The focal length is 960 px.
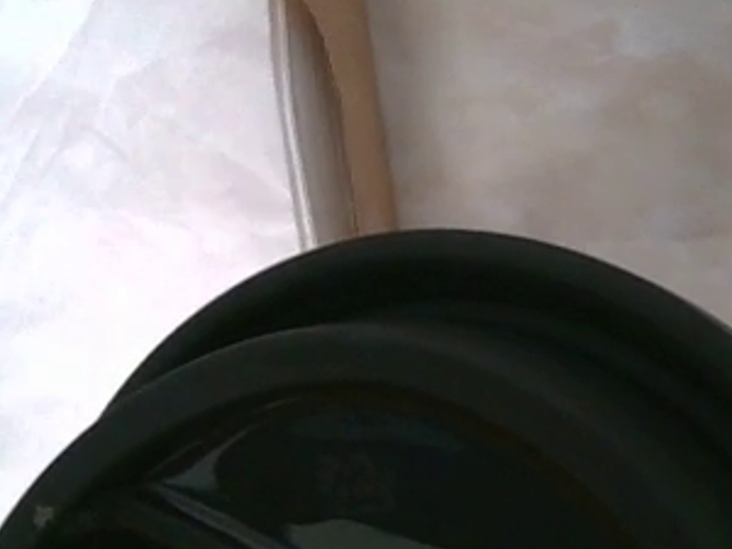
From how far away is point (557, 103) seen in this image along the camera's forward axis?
0.20m

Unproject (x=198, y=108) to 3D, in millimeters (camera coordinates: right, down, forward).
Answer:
(-33, -33, 203)

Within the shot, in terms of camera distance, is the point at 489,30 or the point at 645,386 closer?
the point at 645,386

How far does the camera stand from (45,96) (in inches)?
8.89

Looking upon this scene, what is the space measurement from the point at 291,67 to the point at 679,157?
3.09 inches

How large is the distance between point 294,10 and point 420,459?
146mm

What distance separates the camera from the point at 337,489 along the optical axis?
0.245ft

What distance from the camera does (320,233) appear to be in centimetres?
18.8

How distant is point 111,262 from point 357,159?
0.185ft

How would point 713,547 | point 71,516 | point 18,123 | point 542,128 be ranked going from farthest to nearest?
point 18,123
point 542,128
point 71,516
point 713,547

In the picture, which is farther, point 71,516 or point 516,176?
point 516,176

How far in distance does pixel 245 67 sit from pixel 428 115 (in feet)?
0.13

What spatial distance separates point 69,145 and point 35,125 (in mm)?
12

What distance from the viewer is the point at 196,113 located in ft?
0.67

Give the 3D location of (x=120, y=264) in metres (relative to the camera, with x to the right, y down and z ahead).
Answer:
(-0.050, -0.002, 0.207)

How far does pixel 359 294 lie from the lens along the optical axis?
8.9 centimetres

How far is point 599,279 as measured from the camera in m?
0.08

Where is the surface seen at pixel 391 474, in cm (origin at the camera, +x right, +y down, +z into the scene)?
(0.2, 1.5, 7.3)

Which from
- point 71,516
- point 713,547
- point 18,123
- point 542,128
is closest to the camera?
point 713,547

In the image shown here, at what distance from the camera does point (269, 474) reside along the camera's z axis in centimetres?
7.8

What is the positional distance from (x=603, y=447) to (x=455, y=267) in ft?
0.08

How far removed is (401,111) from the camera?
0.712 feet

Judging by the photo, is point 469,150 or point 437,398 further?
point 469,150
